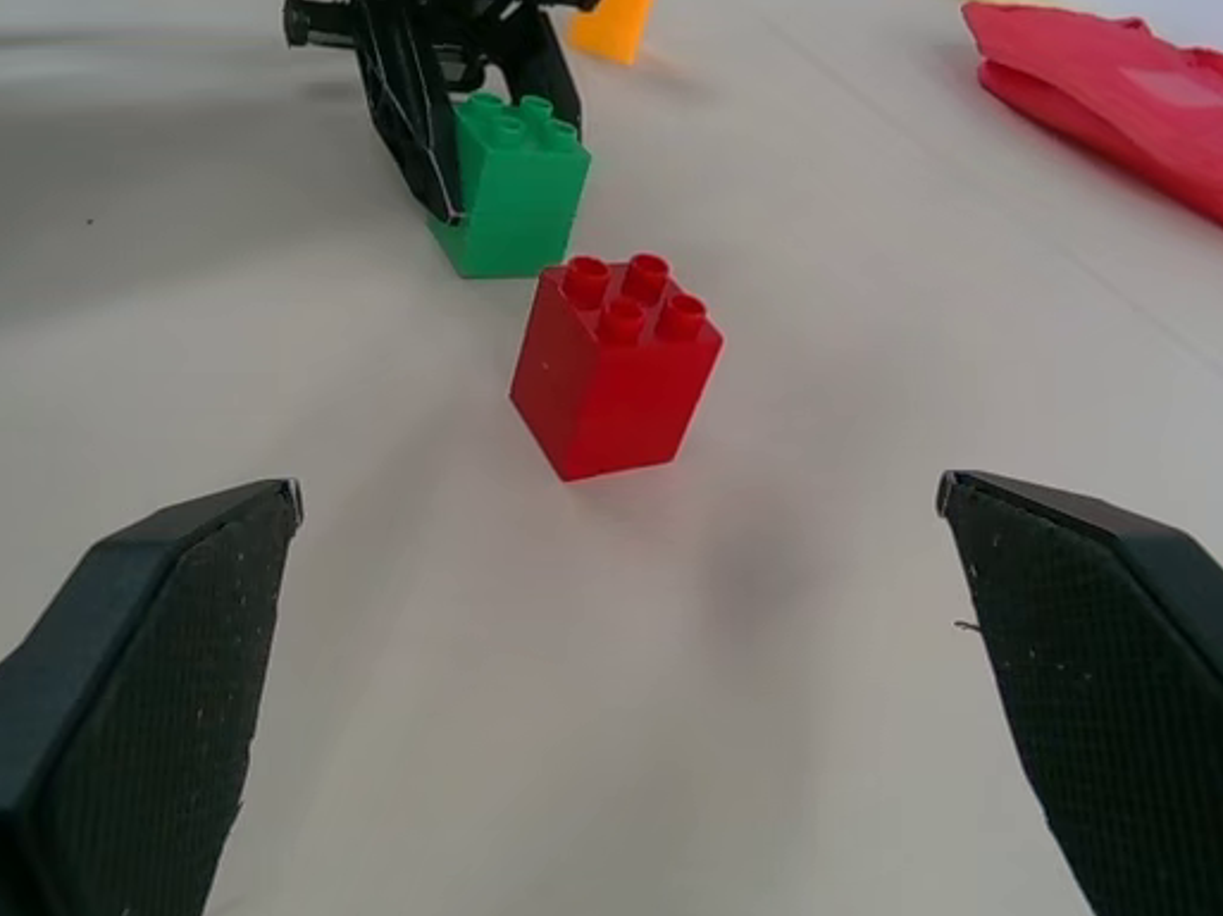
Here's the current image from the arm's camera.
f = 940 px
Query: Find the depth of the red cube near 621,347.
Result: 191 millimetres
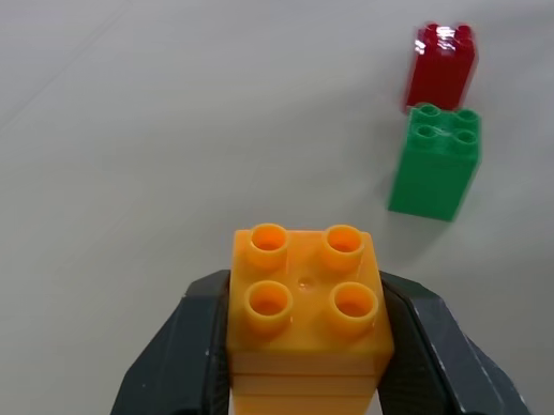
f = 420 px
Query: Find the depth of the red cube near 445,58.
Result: 247 millimetres
